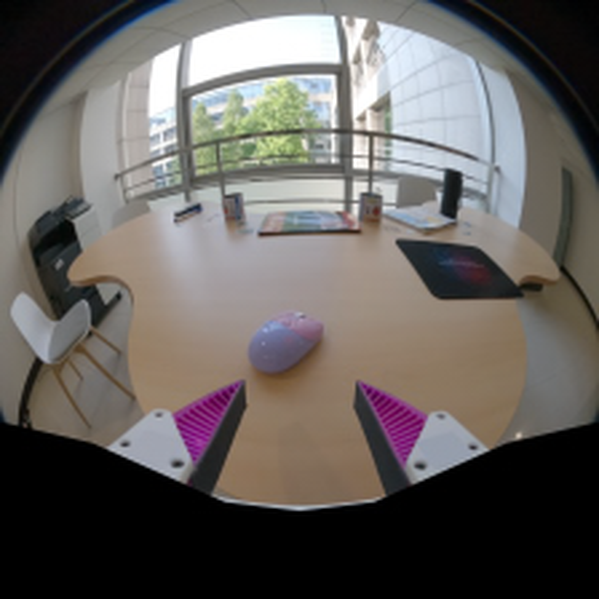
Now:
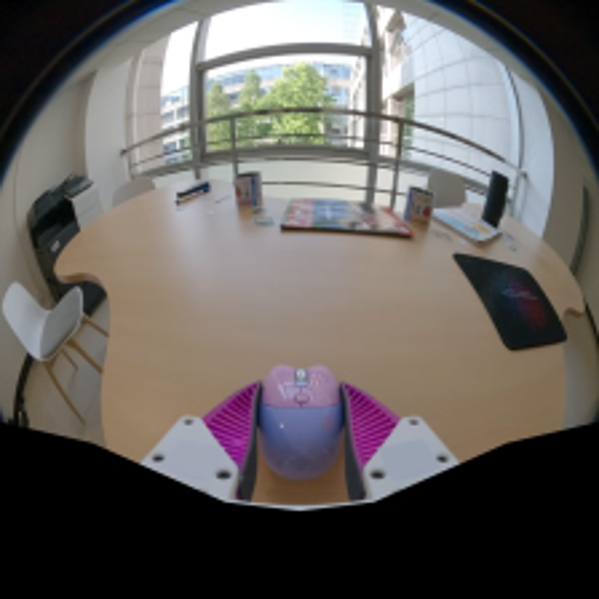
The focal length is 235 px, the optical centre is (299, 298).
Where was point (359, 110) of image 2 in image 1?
[334, 128]
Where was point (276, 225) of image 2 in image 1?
[254, 233]
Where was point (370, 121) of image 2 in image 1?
[343, 137]
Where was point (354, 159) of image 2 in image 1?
[332, 174]
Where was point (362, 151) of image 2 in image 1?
[338, 166]
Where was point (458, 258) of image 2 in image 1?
[400, 242]
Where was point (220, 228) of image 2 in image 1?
[213, 237]
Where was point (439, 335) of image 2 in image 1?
[368, 289]
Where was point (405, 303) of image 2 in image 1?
[343, 272]
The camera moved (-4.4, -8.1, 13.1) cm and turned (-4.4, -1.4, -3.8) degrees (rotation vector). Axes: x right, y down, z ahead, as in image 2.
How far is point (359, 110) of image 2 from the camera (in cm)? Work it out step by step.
Same point in image 1: (334, 128)
Lens distortion: too large to triangulate
Estimated depth ≈ 127.2 cm
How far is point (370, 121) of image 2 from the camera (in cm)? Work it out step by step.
Same point in image 1: (343, 137)
Lens distortion: too large to triangulate
Estimated depth ≈ 133.5 cm
